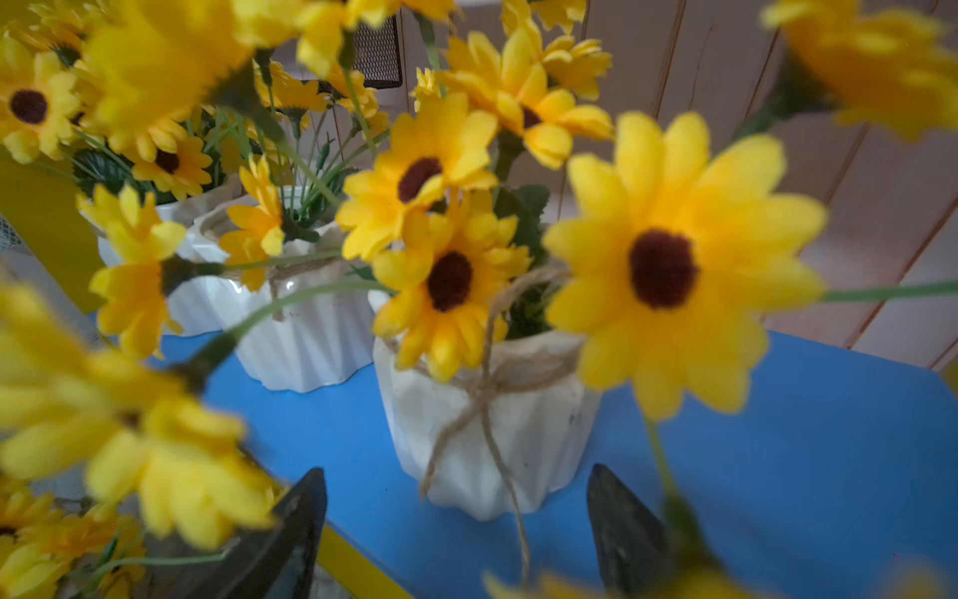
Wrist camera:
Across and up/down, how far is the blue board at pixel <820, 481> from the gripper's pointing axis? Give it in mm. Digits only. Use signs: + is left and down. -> (-143, 33)
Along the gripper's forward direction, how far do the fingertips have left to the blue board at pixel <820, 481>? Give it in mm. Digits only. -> 27
